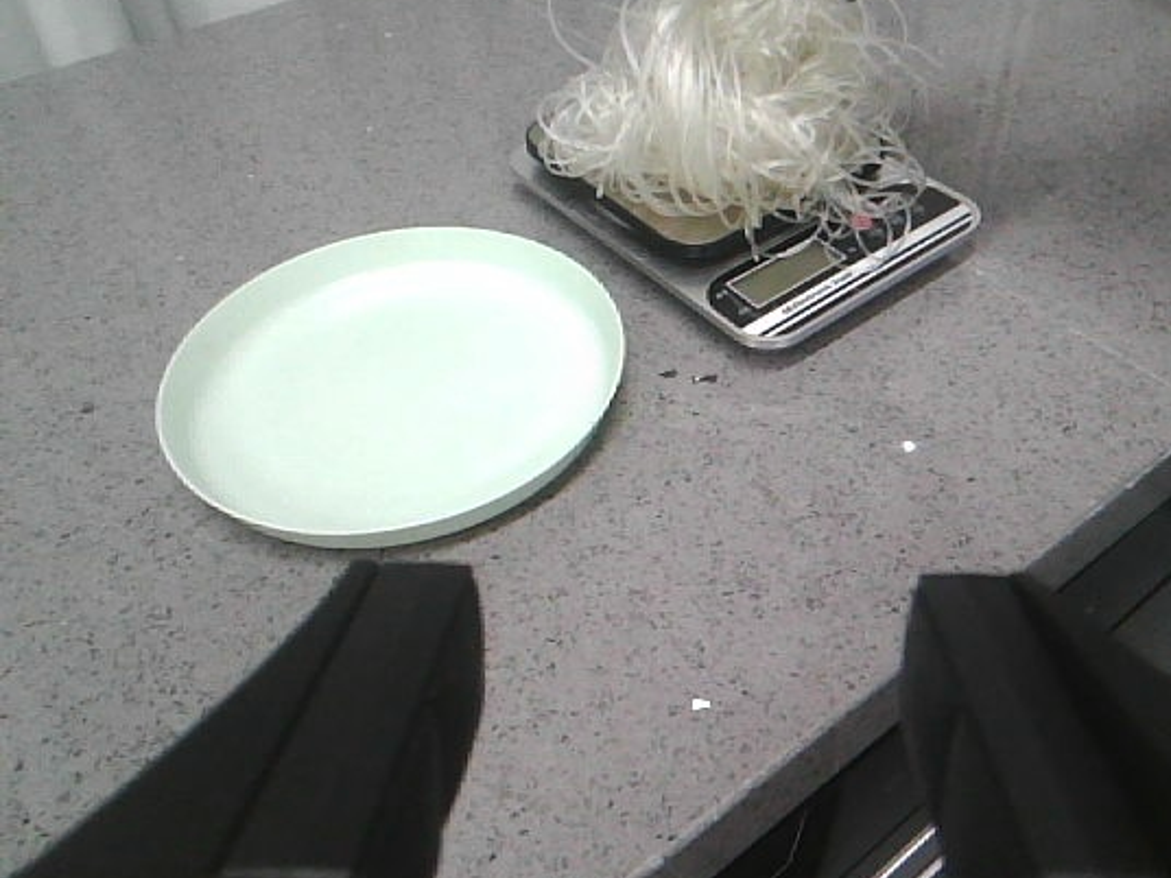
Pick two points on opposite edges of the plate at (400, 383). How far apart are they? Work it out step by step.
Physical size ≈ 17.9 cm
Opposite edges: (160, 434), (623, 341)
Apparent size = sqrt((623 - 160)^2 + (434 - 341)^2) = 472 px
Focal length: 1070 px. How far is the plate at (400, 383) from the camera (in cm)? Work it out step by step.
Depth = focal length * physical size / apparent size = 1070 * 17.9 / 472 = 40.6 cm
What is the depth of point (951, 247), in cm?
49.0
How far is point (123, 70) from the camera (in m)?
0.674
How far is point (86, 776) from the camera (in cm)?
32.8
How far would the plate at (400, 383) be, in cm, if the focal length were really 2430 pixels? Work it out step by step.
Depth = focal length * physical size / apparent size = 2430 * 17.9 / 472 = 92.2 cm
